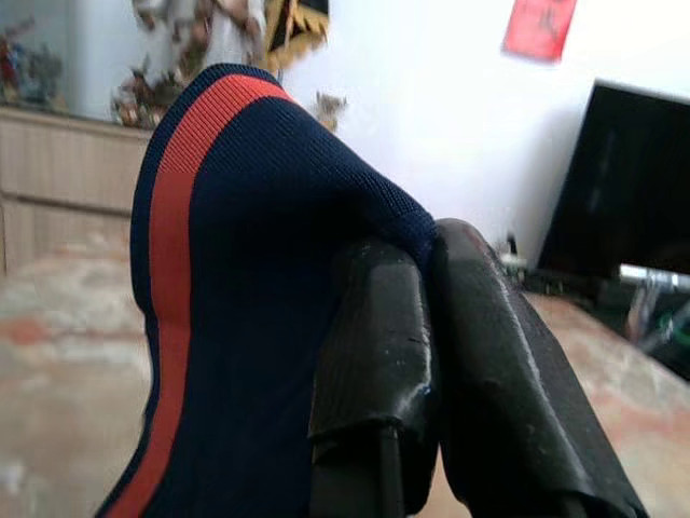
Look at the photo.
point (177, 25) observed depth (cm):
105.8
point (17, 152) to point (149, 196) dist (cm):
101.0
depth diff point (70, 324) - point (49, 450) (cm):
16.5
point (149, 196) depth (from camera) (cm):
10.7
